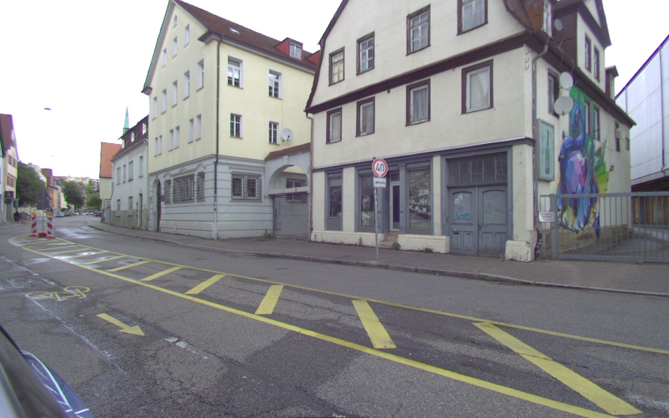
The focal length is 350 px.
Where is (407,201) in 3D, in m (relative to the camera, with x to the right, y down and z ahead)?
(3.06, -0.26, 13.67)

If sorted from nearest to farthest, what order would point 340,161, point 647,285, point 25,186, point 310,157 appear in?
1. point 647,285
2. point 340,161
3. point 310,157
4. point 25,186

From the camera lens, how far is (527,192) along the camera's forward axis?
10.4 meters

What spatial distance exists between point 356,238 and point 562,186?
795 centimetres

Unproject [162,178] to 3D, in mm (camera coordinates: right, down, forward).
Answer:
(-12124, -2095, 25234)

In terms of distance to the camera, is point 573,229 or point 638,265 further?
point 573,229

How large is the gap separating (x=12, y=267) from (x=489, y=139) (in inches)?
579

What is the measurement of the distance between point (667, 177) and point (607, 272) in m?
33.6

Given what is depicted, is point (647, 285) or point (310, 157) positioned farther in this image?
point (310, 157)

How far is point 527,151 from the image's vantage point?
10.5 m

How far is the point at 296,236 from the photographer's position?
22173mm

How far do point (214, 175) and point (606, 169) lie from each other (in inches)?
775

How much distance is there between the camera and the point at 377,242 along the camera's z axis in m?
14.4

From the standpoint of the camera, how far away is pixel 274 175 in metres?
20.6

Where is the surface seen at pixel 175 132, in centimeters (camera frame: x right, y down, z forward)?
(-1029, -488, 2317)

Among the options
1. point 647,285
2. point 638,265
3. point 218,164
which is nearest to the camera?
point 647,285

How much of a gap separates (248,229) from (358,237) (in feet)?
25.8

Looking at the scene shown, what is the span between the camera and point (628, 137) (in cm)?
2025

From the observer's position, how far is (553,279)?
8122mm

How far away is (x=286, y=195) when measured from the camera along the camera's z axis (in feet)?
66.1

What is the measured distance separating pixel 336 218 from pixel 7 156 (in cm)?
5135

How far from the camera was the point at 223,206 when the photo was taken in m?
19.4
